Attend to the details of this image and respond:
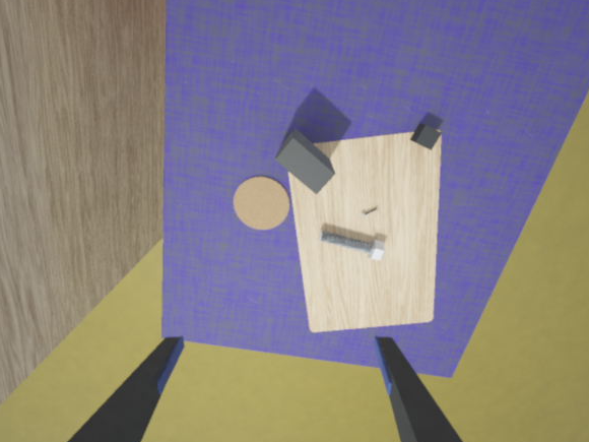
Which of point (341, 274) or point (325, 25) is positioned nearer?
point (325, 25)

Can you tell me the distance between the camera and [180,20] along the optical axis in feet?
1.422

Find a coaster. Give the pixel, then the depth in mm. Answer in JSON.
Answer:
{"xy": [261, 202], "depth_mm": 523}

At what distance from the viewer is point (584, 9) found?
1.350ft

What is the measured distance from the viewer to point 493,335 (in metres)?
1.367

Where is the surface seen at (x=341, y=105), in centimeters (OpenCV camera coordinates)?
(7.0, -17.1, 46.6)

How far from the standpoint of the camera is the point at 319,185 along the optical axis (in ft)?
1.345

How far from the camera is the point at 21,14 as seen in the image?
41.7cm

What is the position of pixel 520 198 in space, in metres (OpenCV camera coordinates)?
(0.371, -0.037, 0.511)

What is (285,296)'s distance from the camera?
0.595 metres

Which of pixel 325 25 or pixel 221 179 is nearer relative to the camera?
pixel 325 25

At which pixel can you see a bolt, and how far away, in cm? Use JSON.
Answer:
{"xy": [353, 243], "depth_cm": 52.5}

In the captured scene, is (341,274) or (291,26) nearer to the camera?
(291,26)

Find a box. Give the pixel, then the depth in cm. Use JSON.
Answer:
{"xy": [305, 162], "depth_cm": 39.9}

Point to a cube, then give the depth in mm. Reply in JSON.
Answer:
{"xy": [426, 136], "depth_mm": 452}

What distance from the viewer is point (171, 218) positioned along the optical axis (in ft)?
1.781

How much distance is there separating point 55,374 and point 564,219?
2.266m

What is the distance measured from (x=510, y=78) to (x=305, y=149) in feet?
1.052

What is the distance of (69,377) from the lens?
1522mm

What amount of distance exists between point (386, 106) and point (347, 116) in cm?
5.8

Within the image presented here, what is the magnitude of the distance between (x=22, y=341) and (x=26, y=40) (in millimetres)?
443
